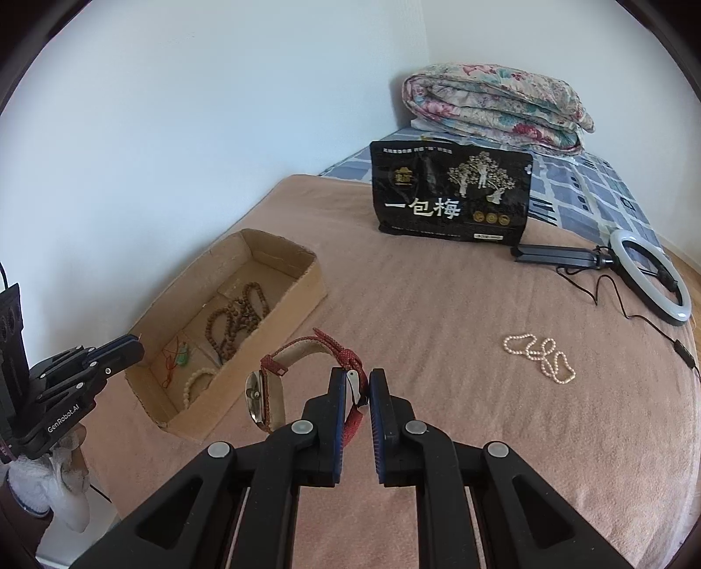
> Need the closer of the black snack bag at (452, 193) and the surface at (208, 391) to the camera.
the surface at (208, 391)
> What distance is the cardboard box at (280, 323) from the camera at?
28.0 cm
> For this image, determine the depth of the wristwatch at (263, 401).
13.0 cm
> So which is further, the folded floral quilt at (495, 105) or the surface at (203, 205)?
the folded floral quilt at (495, 105)
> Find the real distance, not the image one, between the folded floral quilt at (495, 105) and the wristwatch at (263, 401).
109.4 cm
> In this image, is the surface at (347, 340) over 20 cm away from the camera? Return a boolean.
true
